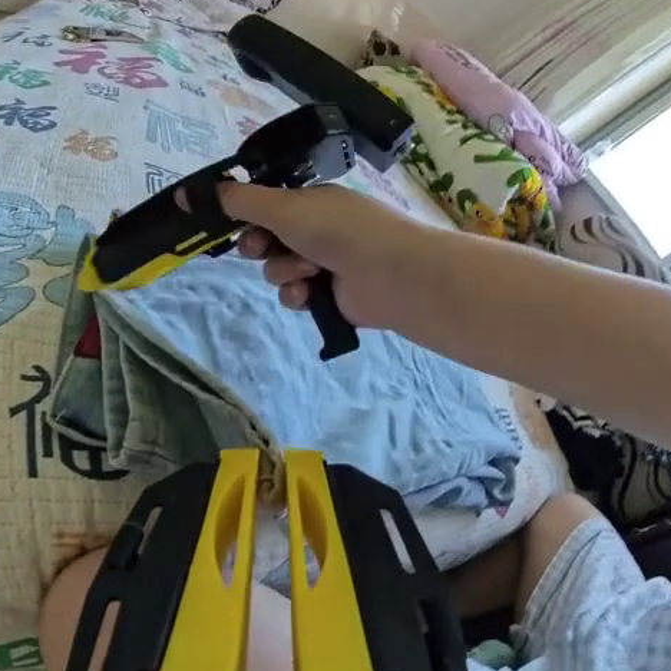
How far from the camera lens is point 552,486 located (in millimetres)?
831

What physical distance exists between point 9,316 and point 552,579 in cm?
78.2

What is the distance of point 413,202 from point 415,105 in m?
0.657

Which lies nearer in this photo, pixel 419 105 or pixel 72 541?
pixel 72 541

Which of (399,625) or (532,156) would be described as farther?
(532,156)

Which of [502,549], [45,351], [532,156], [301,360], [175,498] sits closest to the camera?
[175,498]

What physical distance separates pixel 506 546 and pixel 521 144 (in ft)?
5.211

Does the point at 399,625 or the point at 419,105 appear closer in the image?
the point at 399,625

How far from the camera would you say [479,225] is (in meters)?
1.664

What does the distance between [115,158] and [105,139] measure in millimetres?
52

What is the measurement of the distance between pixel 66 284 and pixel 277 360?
0.210m

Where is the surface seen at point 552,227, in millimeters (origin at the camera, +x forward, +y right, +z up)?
(1796, 1021, 550)

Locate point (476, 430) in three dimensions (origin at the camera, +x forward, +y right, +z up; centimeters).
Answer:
(52.7, 19.5, -12.1)

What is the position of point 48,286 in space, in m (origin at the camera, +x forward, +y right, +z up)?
(0.309, -0.253, 0.059)

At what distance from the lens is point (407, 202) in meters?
1.266

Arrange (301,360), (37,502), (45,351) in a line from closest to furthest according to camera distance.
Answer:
(37,502) → (45,351) → (301,360)

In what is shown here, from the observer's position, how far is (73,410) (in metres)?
0.219

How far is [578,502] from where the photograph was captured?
73.7cm

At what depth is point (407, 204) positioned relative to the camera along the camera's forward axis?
49.48 inches

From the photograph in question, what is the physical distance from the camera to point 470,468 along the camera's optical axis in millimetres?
486

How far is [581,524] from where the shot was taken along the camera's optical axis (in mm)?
617

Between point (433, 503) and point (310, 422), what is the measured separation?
0.782ft

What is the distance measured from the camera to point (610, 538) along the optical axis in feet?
1.847
